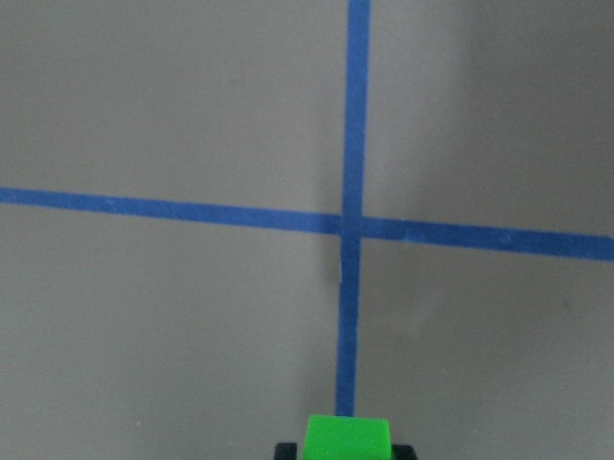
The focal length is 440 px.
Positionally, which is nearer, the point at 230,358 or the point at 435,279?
the point at 435,279

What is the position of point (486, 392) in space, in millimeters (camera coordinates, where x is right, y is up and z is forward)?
(82, -76, 204)

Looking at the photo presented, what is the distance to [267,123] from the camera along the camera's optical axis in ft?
0.708

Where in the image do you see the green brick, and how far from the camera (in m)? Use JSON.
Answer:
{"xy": [347, 438], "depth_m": 0.157}

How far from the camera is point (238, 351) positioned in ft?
0.802

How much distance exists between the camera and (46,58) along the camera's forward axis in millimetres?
252

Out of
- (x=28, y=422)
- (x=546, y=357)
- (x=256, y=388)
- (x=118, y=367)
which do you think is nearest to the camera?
(x=546, y=357)

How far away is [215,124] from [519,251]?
0.155m

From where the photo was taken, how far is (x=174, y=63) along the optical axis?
8.91 inches

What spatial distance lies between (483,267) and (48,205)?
0.818ft

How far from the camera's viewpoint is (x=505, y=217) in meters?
0.189

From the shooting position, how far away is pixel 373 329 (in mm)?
217

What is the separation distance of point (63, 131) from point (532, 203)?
0.250 meters

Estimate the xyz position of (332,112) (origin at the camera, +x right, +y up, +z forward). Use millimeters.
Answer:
(11, 54, 205)

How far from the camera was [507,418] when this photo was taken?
0.204 meters

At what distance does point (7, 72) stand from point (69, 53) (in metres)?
0.050

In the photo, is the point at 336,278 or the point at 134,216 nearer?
the point at 336,278

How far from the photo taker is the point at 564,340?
190 millimetres
